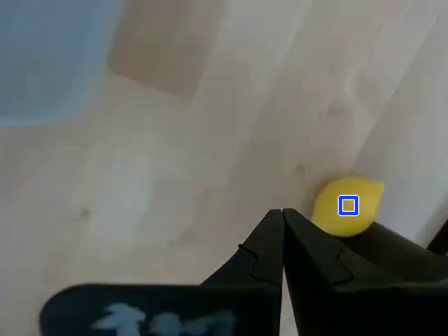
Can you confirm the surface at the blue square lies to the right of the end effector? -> yes
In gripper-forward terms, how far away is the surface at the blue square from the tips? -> about 9.9 cm
